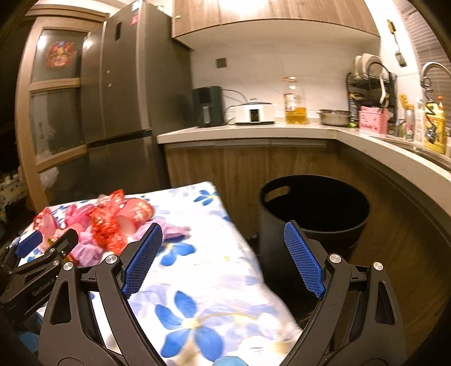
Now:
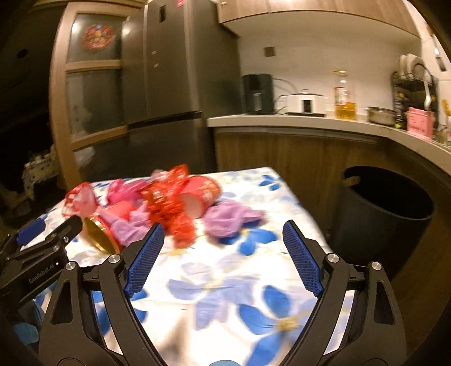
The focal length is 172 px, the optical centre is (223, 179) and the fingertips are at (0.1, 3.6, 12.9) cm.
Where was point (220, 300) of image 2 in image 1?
[143, 301]
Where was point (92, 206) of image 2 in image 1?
[53, 229]
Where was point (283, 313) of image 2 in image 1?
[189, 314]
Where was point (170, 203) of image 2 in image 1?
[107, 224]
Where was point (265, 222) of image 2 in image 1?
[188, 236]
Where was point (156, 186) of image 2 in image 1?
[97, 210]
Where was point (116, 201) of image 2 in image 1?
[71, 224]
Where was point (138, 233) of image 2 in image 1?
[84, 250]
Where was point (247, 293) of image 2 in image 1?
[161, 296]
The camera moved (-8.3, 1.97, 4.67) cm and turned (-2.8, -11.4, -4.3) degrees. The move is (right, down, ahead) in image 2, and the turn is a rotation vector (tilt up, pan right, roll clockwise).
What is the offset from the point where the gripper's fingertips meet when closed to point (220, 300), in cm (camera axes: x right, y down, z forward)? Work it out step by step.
Same point in image 1: (143, 301)
Lens distortion: too large to triangulate
Depth by eye ≈ 15.4 cm
Right of the camera ≈ -0.3 cm
Down from the camera ≈ 13.4 cm
Offset = (right, down, depth) - fingertips = (-0.3, 13.4, 15.4) - (0.1, 3.6, 12.9) = (-0.4, 9.8, 2.5) cm
Between the fingers? no
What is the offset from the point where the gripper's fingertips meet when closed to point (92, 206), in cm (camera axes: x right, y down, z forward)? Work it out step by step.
Same point in image 1: (53, 229)
Lens distortion: too large to triangulate
Depth by eye ≈ 24.1 cm
Right of the camera ≈ -23.7 cm
Down from the camera ≈ 5.0 cm
Offset = (right, down, depth) - fingertips = (-23.7, 5.0, 24.1) - (0.1, 3.6, 12.9) = (-23.8, 1.4, 11.2) cm
Between the fingers? no
